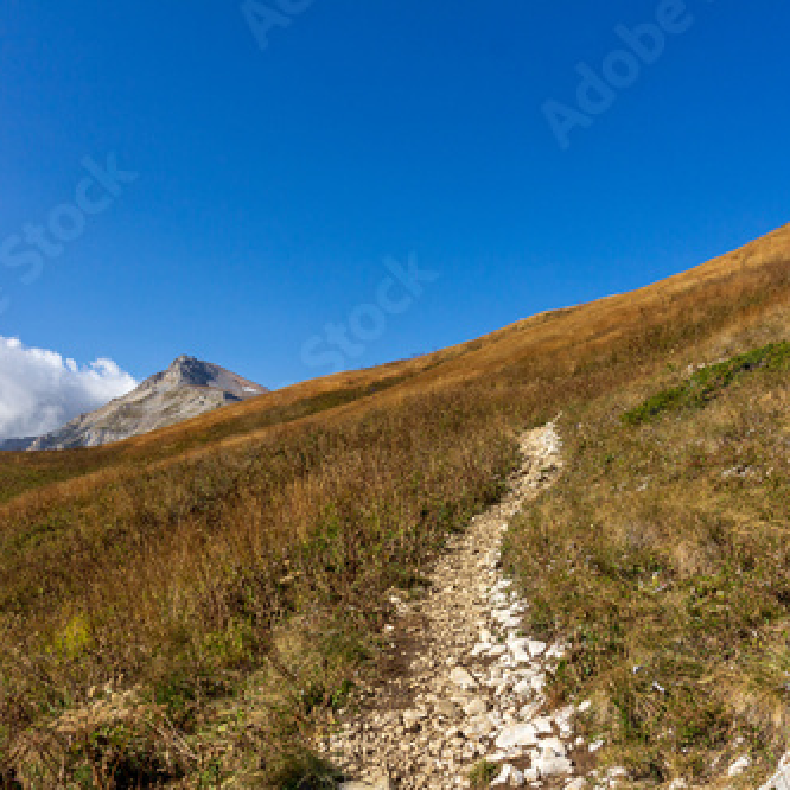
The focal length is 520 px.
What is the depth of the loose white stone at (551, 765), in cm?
379.3
